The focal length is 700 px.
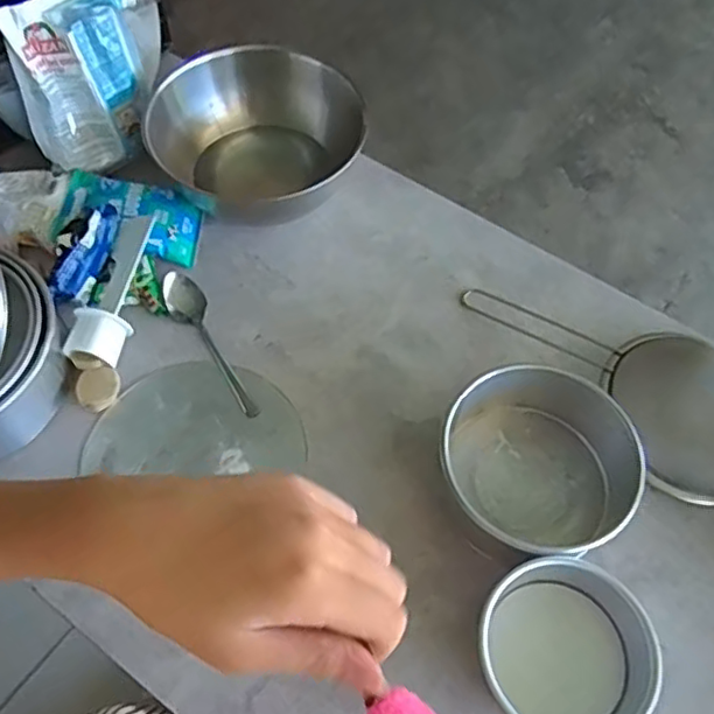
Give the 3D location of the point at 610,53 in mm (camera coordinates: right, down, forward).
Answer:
(752, -901, 2071)

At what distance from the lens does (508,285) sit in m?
0.780

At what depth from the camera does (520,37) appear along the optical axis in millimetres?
2108

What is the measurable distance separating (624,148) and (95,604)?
172.1 cm

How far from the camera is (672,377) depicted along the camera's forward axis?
692mm

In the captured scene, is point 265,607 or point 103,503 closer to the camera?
point 265,607

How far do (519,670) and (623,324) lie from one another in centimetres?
36.1

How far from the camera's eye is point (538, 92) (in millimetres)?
1982

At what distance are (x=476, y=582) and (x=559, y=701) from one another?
0.112m

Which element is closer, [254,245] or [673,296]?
[254,245]

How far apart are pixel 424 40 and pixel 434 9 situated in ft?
0.411

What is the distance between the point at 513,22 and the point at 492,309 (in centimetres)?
172.1

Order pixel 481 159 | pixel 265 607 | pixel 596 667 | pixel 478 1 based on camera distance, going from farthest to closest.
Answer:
pixel 478 1 > pixel 481 159 > pixel 596 667 > pixel 265 607

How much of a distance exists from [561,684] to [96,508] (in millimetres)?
458

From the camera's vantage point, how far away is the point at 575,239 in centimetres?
171.4

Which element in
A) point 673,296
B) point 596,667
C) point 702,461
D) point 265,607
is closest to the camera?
point 265,607

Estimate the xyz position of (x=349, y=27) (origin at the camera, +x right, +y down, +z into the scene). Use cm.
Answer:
(-2.3, -100.9, 213.9)

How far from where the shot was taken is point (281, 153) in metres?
0.816

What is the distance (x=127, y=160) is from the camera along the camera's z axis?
0.827 metres

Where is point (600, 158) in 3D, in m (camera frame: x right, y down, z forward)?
(0.637, -0.521, 1.830)

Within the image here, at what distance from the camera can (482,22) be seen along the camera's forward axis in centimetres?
214.6

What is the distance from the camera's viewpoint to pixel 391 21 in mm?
2174

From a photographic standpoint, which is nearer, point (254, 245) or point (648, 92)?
point (254, 245)
